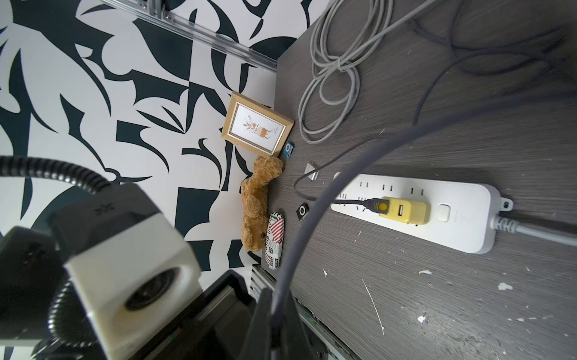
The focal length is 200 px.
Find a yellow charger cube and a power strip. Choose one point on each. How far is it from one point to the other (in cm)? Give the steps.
Yellow charger cube: at (406, 210), depth ≈ 23.9 cm
Power strip: at (453, 217), depth ≈ 23.6 cm
Difference across the image ≈ 5.3 cm
Depth difference = 23.9 - 23.6 = 0.3 cm
Distance = √(difference across the image² + depth difference²) = √(5.3² + 0.3²) = 5.3 cm
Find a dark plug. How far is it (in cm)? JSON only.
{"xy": [375, 205], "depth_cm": 24.6}
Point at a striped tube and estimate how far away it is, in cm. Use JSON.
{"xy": [274, 240], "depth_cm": 60.2}
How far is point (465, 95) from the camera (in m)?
0.26
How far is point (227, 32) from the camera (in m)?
0.67
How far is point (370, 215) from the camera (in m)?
0.33
